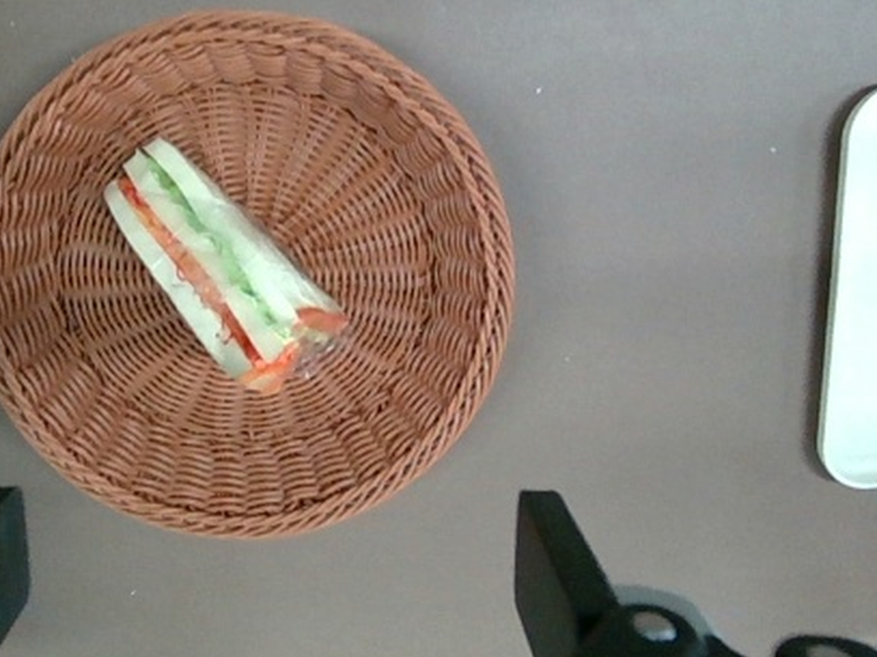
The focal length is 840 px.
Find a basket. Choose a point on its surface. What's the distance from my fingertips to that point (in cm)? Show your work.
Where the fingertips would meet: at (277, 502), depth: about 16.3 cm
Basket: at (341, 149), depth: about 47.8 cm
Ahead = object depth - fingertip depth = 47.8 - 16.3 = 31.5 cm
Right of the fingertips: about 1.3 cm
Down from the fingertips: about -10.1 cm
Straight-line distance = sqrt(ahead^2 + right^2 + down^2) = sqrt(31.5^2 + 1.3^2 + (-10.1)^2) = 33.1 cm
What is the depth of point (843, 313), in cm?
53.0
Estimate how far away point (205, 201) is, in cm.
42.9
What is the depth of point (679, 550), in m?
0.563
